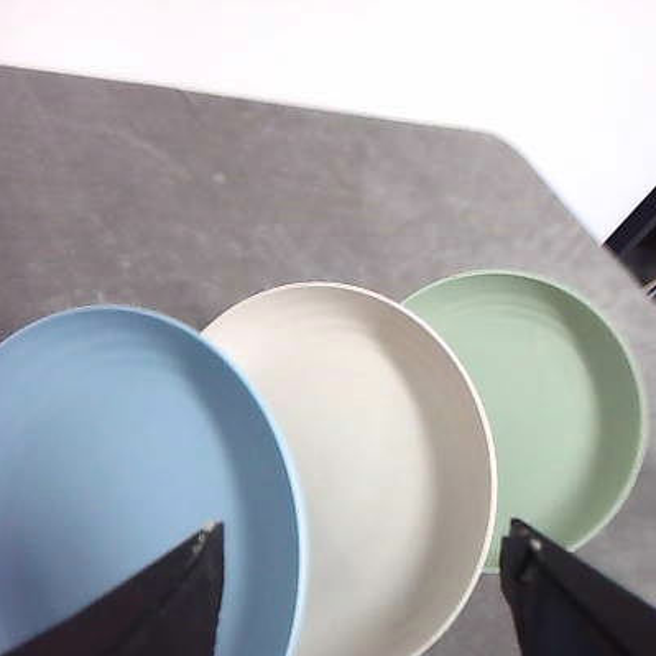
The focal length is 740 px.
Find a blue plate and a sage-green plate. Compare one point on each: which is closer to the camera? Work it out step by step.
Blue plate: at (102, 434), depth ≈ 32.9 cm
Sage-green plate: at (553, 370), depth ≈ 50.7 cm
Compare the depths: 32.9 < 50.7
Answer: blue plate
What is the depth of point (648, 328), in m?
0.955
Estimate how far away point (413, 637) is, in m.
0.345
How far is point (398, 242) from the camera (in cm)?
78.2
